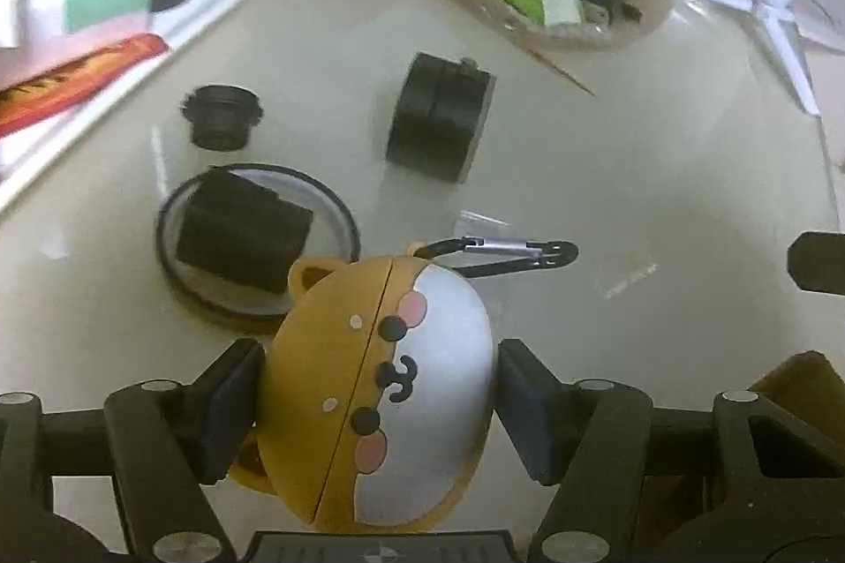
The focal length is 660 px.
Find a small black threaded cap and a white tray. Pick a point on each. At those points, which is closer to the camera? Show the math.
Small black threaded cap: pixel (222, 115), depth ≈ 29.9 cm
White tray: pixel (208, 3), depth ≈ 37.9 cm
Compare the depths: 29.9 < 37.9
Closer to the camera: small black threaded cap
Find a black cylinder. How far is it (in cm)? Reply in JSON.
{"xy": [440, 119], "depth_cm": 29.6}
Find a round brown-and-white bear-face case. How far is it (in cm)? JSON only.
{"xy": [386, 393], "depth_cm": 11.6}
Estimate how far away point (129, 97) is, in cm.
33.2
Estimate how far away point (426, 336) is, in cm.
12.2
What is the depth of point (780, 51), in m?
0.51
